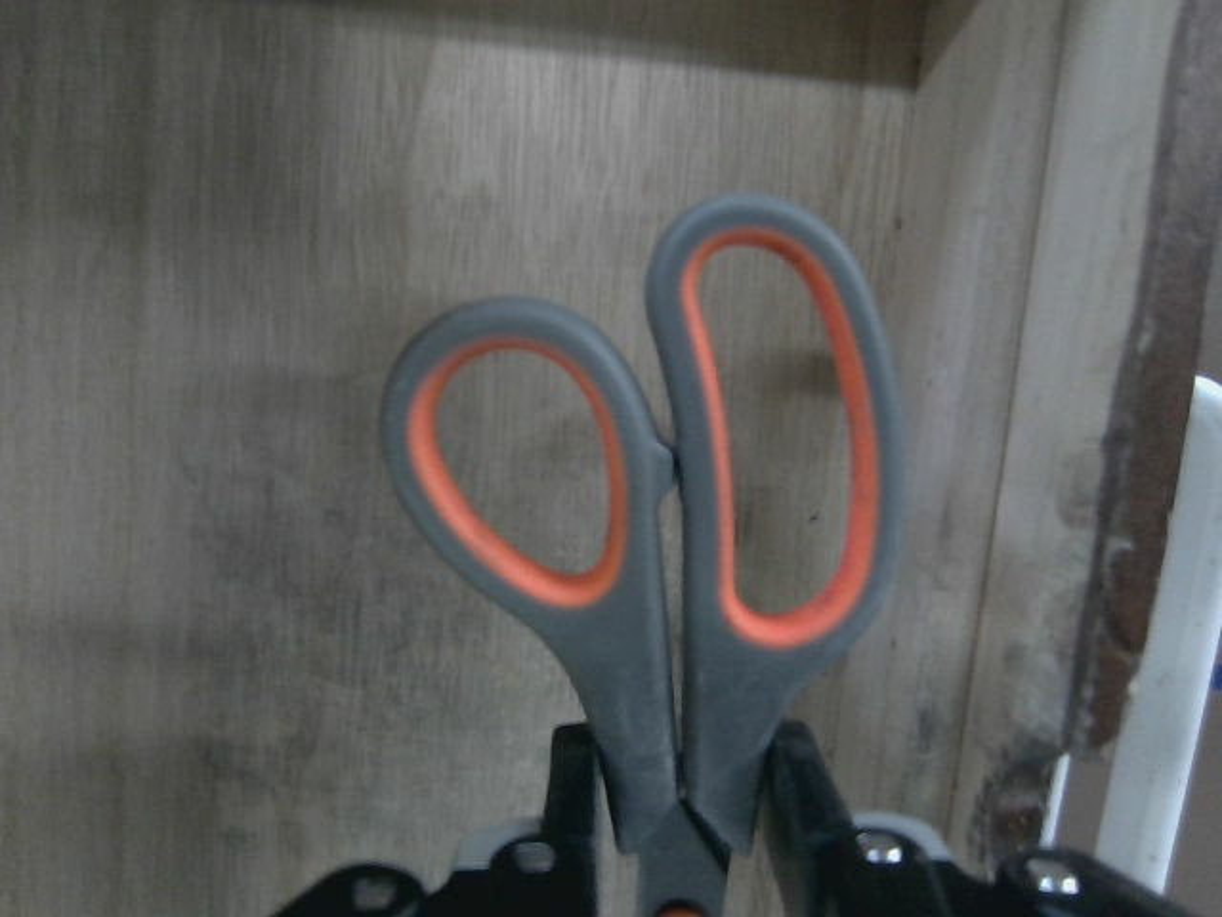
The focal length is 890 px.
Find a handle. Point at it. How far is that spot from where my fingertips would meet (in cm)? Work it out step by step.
Where the fingertips would meet: at (680, 780), depth ~ 16.0 cm
Handle: at (732, 707), depth ~ 13.7 cm
Forward = object depth - fingertip depth = 13.7 - 16.0 = -2.3 cm
Right of the fingertips ~ 0.6 cm
Down from the fingertips ~ -2.0 cm
Distance = sqrt(forward**2 + right**2 + down**2) = sqrt((-2.3)**2 + 0.6**2 + (-2.0)**2) = 3.1 cm
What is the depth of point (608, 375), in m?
0.131
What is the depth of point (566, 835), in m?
0.120
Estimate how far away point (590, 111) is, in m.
0.176
